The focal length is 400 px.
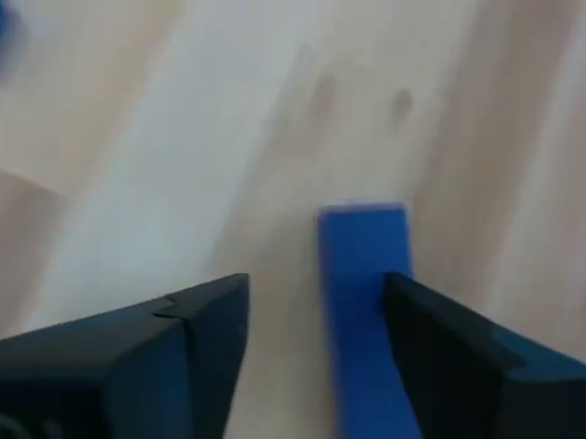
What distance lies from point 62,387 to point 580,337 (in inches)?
6.10

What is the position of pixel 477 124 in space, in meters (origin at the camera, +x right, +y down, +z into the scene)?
(0.064, -0.033, 0.139)

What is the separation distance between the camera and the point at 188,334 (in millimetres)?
66

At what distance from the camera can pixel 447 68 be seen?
0.141m

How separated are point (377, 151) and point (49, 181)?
0.105 metres

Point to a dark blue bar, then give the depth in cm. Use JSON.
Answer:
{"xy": [365, 310], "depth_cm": 11.2}

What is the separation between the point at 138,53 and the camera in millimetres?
128

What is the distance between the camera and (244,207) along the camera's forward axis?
0.125 meters

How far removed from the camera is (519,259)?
135 mm

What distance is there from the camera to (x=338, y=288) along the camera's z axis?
11.2 cm

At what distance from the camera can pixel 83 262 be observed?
11.7cm

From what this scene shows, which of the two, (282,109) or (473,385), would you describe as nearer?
(473,385)

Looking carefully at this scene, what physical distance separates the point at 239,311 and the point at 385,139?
0.078m

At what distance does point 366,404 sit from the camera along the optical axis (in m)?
0.109

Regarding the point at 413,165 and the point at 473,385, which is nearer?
the point at 473,385

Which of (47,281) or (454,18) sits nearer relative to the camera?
(47,281)

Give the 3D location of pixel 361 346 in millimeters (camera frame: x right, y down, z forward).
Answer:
(19, 36, 111)

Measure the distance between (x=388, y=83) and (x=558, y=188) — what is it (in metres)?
0.070
